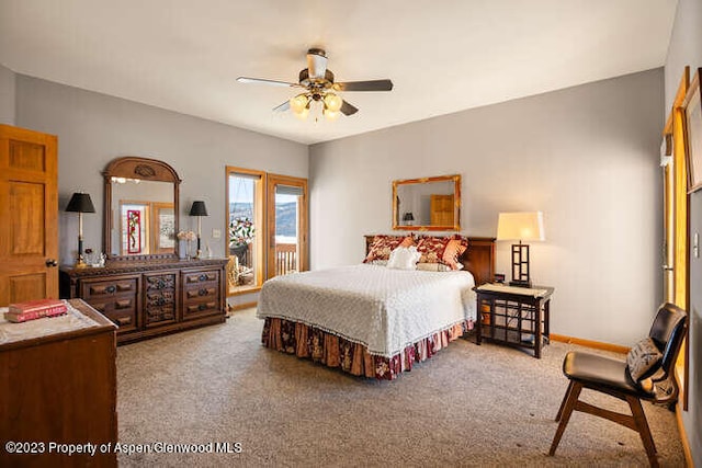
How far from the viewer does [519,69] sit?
337 cm

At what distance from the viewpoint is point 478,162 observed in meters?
4.49

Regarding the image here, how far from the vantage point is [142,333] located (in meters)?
3.90

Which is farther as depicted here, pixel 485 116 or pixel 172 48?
pixel 485 116

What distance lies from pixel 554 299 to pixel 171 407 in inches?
155

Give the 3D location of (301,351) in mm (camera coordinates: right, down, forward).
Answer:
(-485, 1141, 3359)

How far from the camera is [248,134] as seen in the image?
5.51 meters

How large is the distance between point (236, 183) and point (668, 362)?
533 centimetres

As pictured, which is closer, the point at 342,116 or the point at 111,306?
the point at 111,306

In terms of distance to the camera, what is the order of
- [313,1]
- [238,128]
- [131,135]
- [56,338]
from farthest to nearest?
[238,128] → [131,135] → [313,1] → [56,338]

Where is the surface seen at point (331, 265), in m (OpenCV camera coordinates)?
(-0.34, 0.57, 6.19)

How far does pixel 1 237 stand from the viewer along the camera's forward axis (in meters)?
2.92

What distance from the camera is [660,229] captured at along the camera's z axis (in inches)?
131

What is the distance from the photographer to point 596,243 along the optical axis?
366 centimetres

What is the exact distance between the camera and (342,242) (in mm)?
6055

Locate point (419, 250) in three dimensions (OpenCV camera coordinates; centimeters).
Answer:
(91, 22, 459)

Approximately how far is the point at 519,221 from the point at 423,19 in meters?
2.26

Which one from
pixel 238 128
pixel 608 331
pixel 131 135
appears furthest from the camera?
pixel 238 128

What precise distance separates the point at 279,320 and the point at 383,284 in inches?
46.3

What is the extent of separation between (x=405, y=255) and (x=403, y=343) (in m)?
1.74

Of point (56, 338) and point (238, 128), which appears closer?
point (56, 338)

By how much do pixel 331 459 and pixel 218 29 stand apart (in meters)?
3.10

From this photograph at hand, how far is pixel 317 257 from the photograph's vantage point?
643 cm
